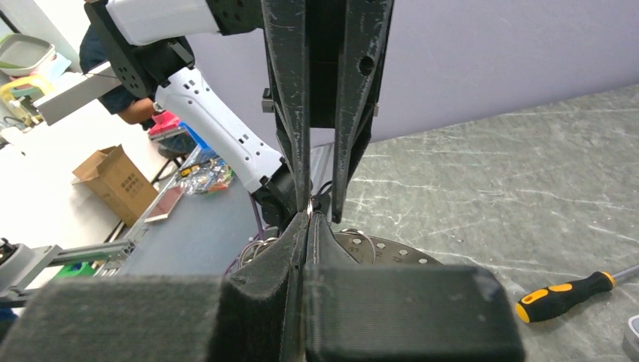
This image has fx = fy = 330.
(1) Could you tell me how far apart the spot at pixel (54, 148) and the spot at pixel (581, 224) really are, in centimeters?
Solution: Straight line: 300.3 centimeters.
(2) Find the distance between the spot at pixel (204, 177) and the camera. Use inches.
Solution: Maybe 34.5 inches.
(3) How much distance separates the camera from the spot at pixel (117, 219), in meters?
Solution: 2.622 meters or so.
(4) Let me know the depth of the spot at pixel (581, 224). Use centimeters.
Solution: I'd say 41.6 centimeters.
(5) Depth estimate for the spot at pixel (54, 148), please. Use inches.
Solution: 92.1 inches.
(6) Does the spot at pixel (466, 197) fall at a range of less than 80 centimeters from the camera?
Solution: yes
